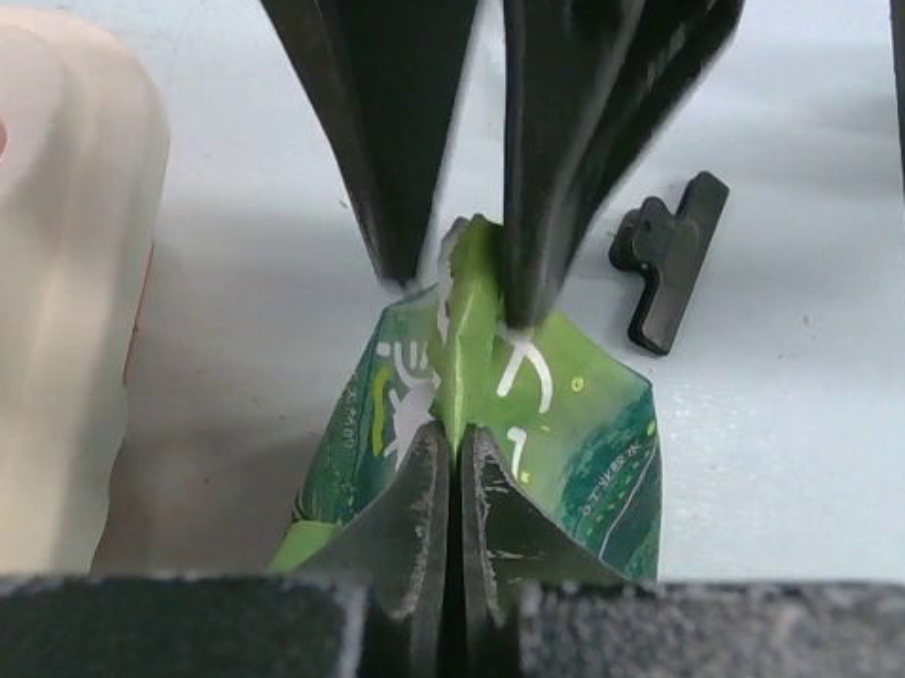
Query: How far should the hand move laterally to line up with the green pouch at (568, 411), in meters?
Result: 0.031 meters to the right.
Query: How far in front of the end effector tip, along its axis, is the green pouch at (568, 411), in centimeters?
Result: ~3.3 centimeters.
